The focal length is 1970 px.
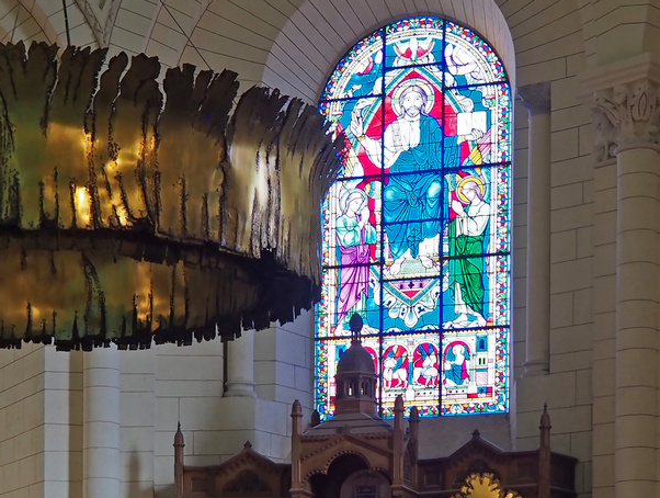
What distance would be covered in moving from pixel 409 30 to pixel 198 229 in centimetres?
1086

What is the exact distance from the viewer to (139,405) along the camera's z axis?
1823 centimetres

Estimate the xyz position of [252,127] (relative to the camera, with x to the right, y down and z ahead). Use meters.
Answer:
(-0.36, -0.56, 9.19)

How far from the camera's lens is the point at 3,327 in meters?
11.1

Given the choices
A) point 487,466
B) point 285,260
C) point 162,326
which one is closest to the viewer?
point 285,260

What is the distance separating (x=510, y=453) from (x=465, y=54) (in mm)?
4515

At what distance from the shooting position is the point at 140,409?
18.2m

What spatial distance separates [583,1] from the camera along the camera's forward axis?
1698 centimetres

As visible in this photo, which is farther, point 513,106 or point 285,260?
point 513,106

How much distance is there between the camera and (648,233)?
637 inches

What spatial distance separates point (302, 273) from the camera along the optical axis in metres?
9.81

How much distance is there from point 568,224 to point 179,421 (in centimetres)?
409

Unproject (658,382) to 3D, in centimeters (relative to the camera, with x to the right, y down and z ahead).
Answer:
(268, 109, 1594)

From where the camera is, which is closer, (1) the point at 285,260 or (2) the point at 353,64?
(1) the point at 285,260

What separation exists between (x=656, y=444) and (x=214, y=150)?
7.83 m

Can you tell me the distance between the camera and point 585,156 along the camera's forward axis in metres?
17.5

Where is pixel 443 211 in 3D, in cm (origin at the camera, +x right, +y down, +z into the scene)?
(109, -36, 1883)

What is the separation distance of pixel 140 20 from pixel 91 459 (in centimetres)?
409

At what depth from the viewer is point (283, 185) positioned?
31.0 feet

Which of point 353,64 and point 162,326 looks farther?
point 353,64

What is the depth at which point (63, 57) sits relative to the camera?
870 cm

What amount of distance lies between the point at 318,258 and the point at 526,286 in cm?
822

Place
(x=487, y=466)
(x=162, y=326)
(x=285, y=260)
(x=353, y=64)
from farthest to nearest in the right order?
(x=353, y=64) → (x=487, y=466) → (x=162, y=326) → (x=285, y=260)
